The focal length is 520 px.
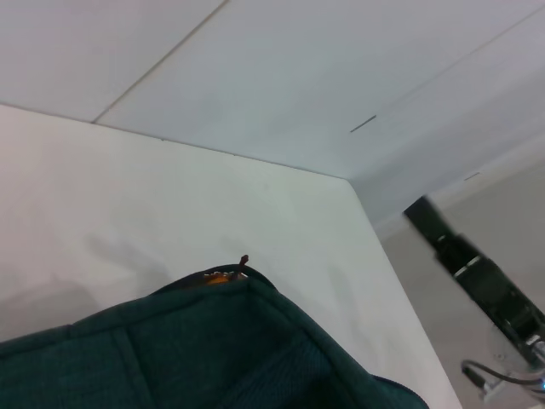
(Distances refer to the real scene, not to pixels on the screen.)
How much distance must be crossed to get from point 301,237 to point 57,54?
0.415 m

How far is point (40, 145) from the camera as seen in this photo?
42.5 centimetres

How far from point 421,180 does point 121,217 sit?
2.849 ft

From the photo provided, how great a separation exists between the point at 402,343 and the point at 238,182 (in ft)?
1.261

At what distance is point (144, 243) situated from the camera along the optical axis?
1.523ft

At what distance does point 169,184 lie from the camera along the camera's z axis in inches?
21.02

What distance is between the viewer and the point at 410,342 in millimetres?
841

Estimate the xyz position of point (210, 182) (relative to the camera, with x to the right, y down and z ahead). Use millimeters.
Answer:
(-65, -28, 599)

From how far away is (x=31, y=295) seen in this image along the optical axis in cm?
35.4

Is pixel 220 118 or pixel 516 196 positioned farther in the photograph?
pixel 516 196

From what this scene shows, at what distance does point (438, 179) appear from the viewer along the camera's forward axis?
123.9 centimetres

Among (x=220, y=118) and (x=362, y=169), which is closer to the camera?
(x=220, y=118)

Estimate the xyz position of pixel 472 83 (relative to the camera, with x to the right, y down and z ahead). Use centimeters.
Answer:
(29.2, -17.7, 74.8)

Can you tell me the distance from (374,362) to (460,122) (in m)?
0.446

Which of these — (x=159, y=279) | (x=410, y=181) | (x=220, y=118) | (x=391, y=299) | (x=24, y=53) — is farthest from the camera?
(x=410, y=181)

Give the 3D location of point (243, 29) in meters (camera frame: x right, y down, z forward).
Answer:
(-0.020, -0.150, 0.439)

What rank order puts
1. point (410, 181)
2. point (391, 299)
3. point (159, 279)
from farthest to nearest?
point (410, 181)
point (391, 299)
point (159, 279)

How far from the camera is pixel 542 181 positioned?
1.464m

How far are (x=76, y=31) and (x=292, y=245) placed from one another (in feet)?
1.299

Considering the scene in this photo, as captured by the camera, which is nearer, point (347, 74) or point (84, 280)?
point (84, 280)

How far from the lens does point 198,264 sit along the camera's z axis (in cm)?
51.2

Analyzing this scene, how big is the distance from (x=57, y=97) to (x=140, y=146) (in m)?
0.108

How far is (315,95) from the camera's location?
600 millimetres
